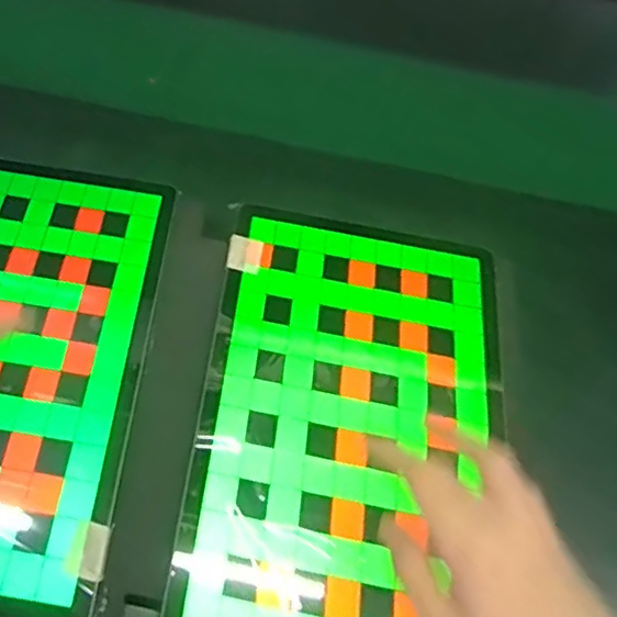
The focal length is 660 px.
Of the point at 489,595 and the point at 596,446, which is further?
the point at 596,446

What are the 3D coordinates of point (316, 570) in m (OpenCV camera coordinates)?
(0.001, 0.124, 0.342)

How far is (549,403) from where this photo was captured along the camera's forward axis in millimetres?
430

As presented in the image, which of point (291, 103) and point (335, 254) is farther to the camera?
point (291, 103)

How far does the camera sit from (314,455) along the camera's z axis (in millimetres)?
368

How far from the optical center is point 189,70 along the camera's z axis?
51.6 cm

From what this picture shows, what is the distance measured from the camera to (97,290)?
37.9 centimetres

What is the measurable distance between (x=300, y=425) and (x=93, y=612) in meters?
0.136

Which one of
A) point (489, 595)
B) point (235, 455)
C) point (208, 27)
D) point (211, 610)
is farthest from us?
point (208, 27)

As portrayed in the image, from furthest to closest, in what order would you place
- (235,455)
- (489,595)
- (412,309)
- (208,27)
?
(208,27)
(412,309)
(235,455)
(489,595)

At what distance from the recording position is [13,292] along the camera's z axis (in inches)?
14.40

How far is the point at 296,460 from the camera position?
0.365 m

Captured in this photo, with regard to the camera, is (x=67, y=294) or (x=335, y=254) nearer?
(x=67, y=294)

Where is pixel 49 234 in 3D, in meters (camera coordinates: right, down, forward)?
(-0.159, -0.045, 0.387)

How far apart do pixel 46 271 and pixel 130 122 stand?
0.158 m

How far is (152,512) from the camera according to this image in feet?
1.110

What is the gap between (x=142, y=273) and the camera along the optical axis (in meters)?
0.389

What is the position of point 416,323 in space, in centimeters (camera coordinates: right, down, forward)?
(6.2, 0.7, 41.4)

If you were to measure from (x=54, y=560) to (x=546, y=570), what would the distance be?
0.691 ft

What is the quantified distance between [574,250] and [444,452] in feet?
0.670

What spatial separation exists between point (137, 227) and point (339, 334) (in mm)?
139

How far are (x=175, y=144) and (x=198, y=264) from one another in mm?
125

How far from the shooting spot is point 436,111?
1.810 ft
